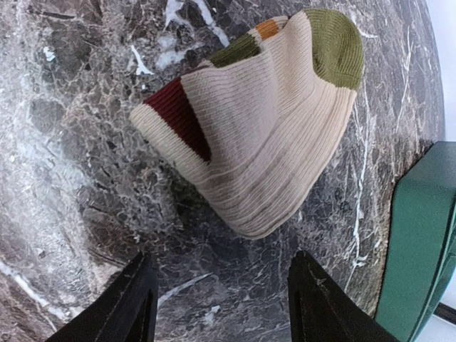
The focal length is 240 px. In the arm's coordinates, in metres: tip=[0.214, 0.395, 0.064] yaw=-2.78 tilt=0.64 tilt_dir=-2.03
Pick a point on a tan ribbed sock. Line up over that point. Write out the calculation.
Tan ribbed sock: at (254, 135)
Where the gripper would land: (177, 212)
Error right in the image ~ 0.027 m
Error up in the image ~ 0.040 m
Image right, in the arm's axes = (cos(yaw), sin(yaw)) = (cos(-2.78), sin(-2.78)) = (-0.935, -0.354)
Image up, in the arm's axes = (-sin(yaw), cos(yaw)) = (0.354, -0.935)
Move = error right * image right + error up * image up = 0.027 * (-0.935, -0.354) + 0.040 * (0.354, -0.935) = (-0.011, -0.047) m
Target = tip + move = (0.214, 0.395) + (-0.011, -0.047) = (0.203, 0.348) m
Distance to move = sqrt((-0.011)**2 + (-0.047)**2) = 0.048 m
Lined up before the move (within 0.02 m)? 0.048 >= 0.02, so no
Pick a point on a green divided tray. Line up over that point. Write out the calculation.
Green divided tray: at (422, 249)
Where the gripper would land: (177, 212)
Error right in the image ~ 0.254 m
Error up in the image ~ -0.083 m
Image right, in the arm's axes = (cos(yaw), sin(yaw)) = (cos(-2.78), sin(-2.78)) = (-0.935, -0.354)
Image up, in the arm's axes = (-sin(yaw), cos(yaw)) = (0.354, -0.935)
Move = error right * image right + error up * image up = 0.254 * (-0.935, -0.354) + (-0.083) * (0.354, -0.935) = (-0.267, -0.012) m
Target = tip + move = (0.214, 0.395) + (-0.267, -0.012) = (-0.053, 0.383) m
Distance to move = sqrt((-0.267)**2 + (-0.012)**2) = 0.267 m
Lined up before the move (within 0.02 m)? 0.267 >= 0.02, so no
